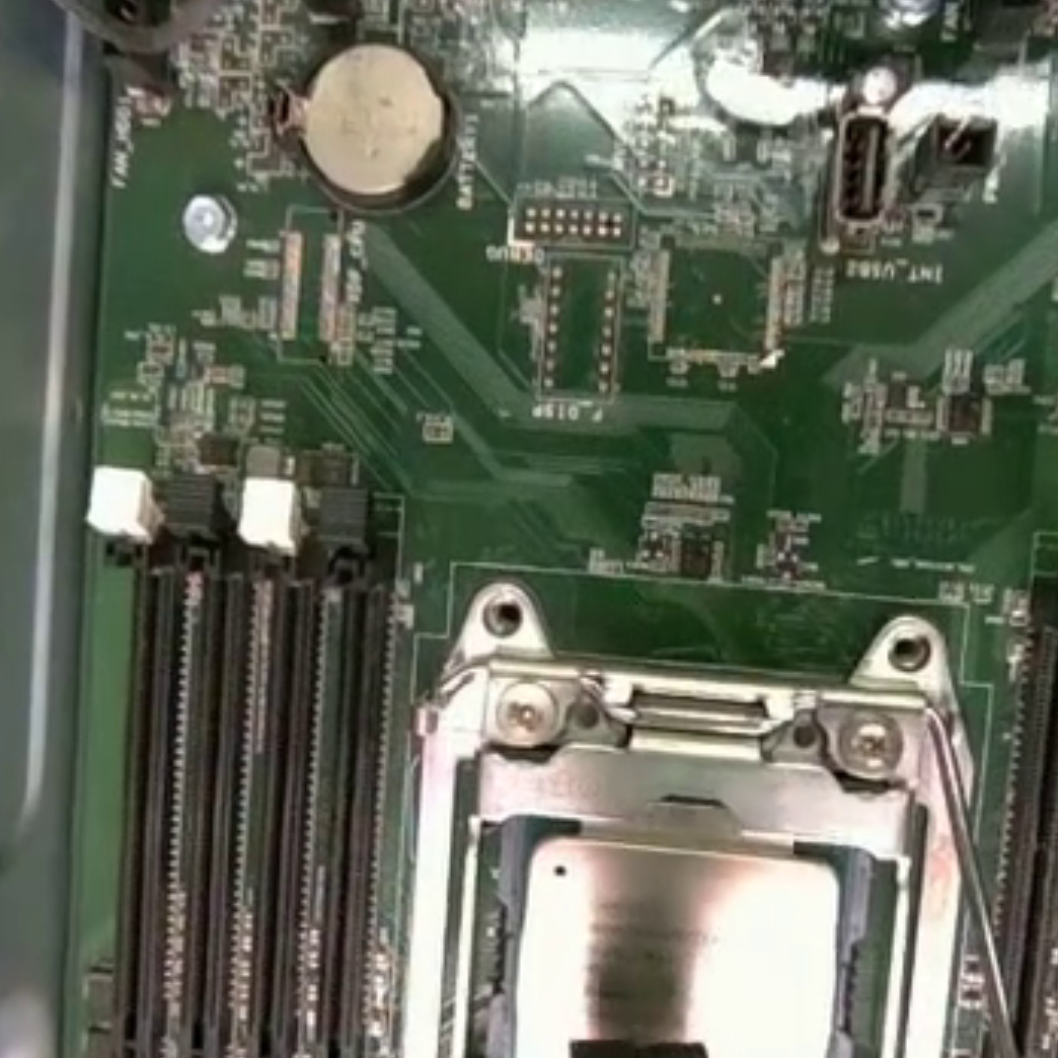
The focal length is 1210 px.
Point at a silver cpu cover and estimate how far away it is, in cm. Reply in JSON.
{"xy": [667, 852], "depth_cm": 16.2}
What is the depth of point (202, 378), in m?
0.173
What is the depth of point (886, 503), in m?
0.164
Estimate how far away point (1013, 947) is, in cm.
16.4
